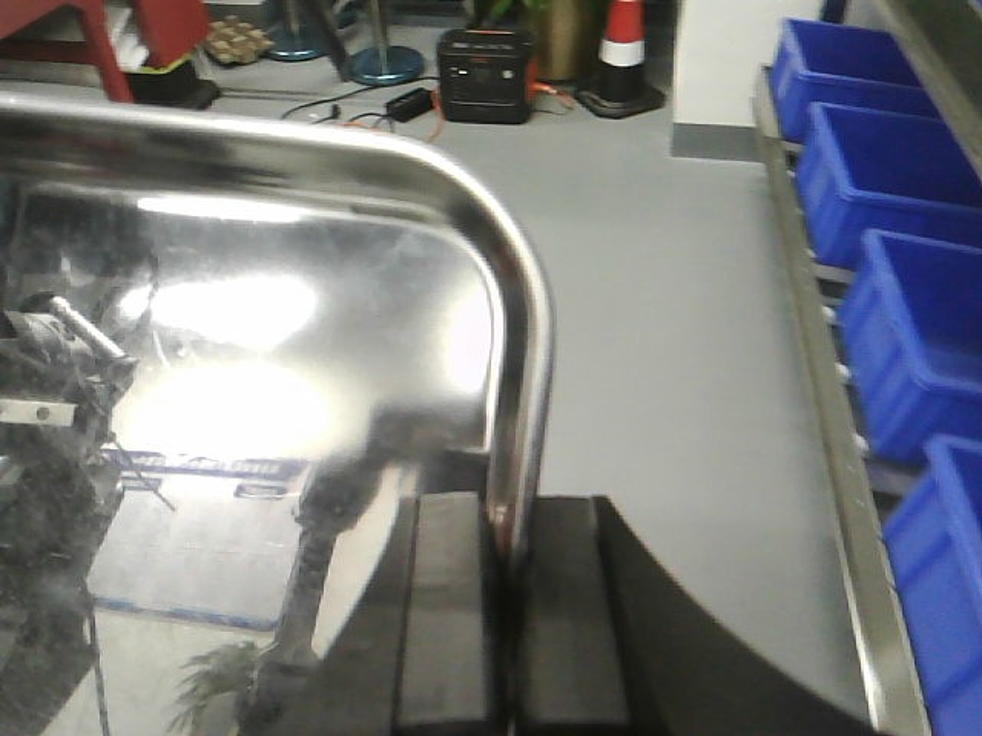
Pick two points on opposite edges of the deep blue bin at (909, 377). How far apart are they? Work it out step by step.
Real size ≈ 31.8 cm
Edge pixels: (909, 236), (909, 462)
Size in pixels = 462 − 236 = 226 px
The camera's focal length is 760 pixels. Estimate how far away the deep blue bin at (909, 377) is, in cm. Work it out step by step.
Depth = focal length × real size ÷ size in pixels = 760 × 31.8 ÷ 226 = 106.9 cm
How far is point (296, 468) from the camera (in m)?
0.161
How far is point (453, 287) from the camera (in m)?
0.175
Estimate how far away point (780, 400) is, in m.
1.555
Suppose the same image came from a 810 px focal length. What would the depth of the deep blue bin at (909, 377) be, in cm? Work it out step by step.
Depth = focal length × real size ÷ size in pixels = 810 × 31.8 ÷ 226 = 114.0 cm
